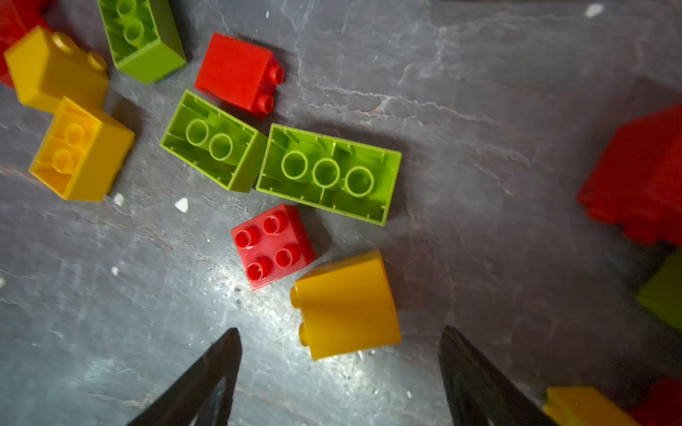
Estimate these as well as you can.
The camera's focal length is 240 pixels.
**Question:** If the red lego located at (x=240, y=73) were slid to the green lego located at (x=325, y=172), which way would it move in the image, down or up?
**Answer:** down

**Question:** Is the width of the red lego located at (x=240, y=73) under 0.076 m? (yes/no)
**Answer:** Yes.

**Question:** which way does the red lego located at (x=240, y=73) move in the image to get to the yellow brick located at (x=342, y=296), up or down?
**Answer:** down

